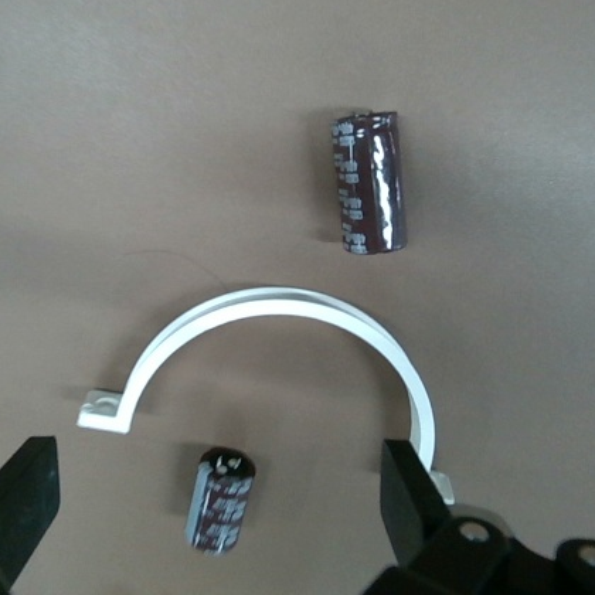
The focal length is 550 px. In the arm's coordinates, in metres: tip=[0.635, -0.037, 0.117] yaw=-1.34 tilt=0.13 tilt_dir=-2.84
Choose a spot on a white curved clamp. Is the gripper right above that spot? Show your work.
White curved clamp: at (278, 312)
Going straight down, the gripper lands at: (231, 329)
Error right in the image ≈ 0.022 m
Error up in the image ≈ 0.016 m
Image right, in the arm's axes = (cos(yaw), sin(yaw)) = (cos(-1.34), sin(-1.34)) = (0.229, -0.973)
Image up, in the arm's axes = (-sin(yaw), cos(yaw)) = (0.973, 0.229)
Move = error right × image right + error up × image up = 0.022 × (0.229, -0.973) + 0.016 × (0.973, 0.229) = (0.021, -0.018) m
Target = tip + move = (0.635, -0.037) + (0.021, -0.018) = (0.656, -0.055) m
Length of the move = √(0.021² + (-0.018)²) = 0.028 m
Lined up (within 0.02 m)? 0.028 ≥ 0.02, so no
